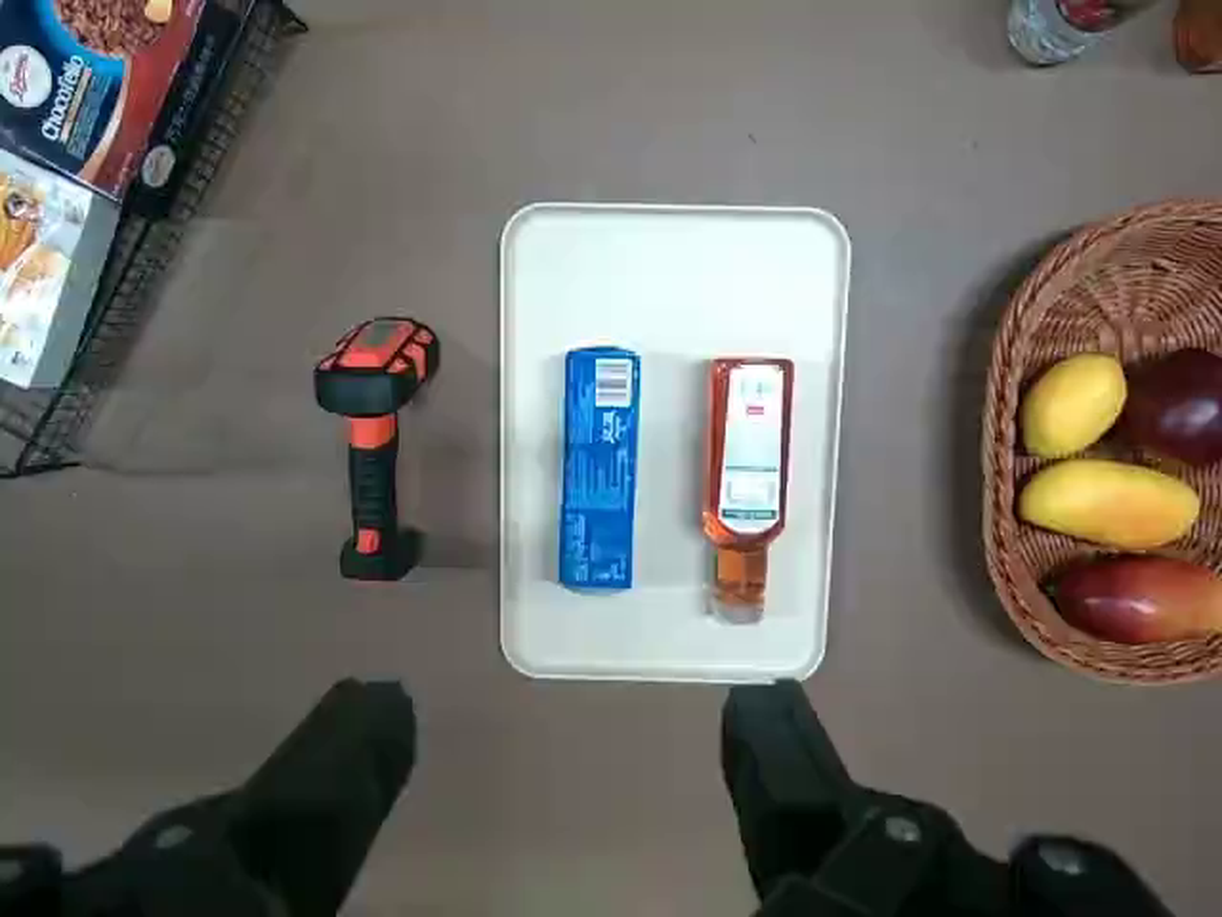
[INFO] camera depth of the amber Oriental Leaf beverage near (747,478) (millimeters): 529
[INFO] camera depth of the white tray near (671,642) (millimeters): 611
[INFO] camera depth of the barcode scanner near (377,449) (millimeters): 523
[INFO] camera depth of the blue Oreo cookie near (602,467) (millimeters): 535
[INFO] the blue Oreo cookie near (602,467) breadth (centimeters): 5.4
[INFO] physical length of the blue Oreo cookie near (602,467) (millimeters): 177
